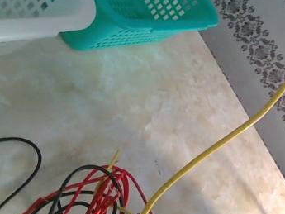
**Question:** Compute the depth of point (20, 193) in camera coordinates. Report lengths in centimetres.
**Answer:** Depth: 30.1 centimetres.

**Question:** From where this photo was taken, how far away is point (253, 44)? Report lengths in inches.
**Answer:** Around 27.6 inches.

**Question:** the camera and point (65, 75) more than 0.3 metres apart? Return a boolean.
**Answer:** true

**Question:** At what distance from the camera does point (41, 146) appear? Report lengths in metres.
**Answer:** Somewhere near 0.335 metres.

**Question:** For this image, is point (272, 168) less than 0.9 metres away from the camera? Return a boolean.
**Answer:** true

